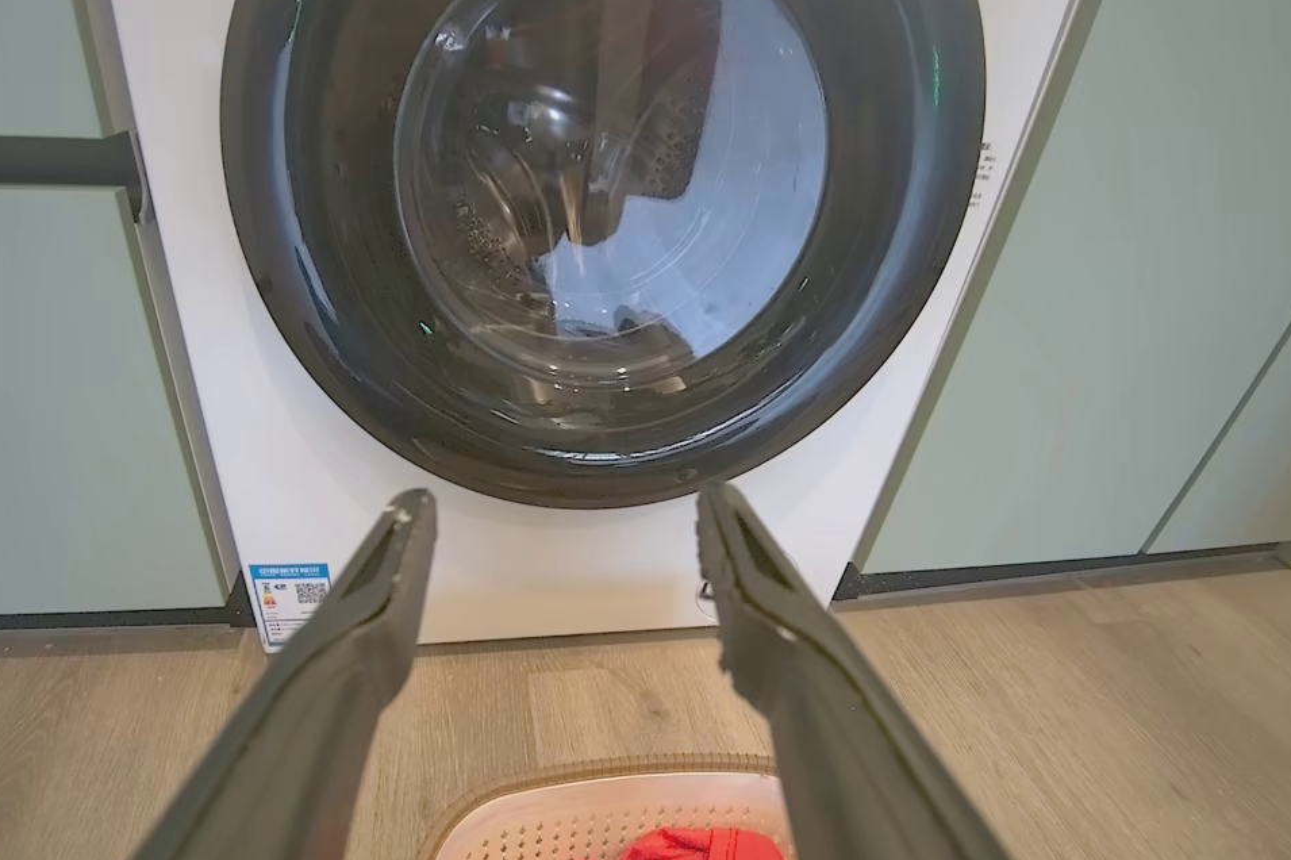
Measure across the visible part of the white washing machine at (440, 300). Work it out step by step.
Physical size ≈ 60.8 cm
Edges: (160, 300), (959, 300)
Size in pixels = 959 − 160 = 799 px
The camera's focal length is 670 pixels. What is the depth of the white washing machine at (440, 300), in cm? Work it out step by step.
Distance = focal length × physical size ÷ size in pixels = 670 × 60.8 ÷ 799 = 51.0 cm
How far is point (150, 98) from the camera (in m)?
0.37
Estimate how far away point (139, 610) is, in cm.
59.7
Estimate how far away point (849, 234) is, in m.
0.48
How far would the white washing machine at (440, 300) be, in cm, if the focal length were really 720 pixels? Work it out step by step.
Distance = focal length × physical size ÷ size in pixels = 720 × 60.8 ÷ 799 = 54.8 cm
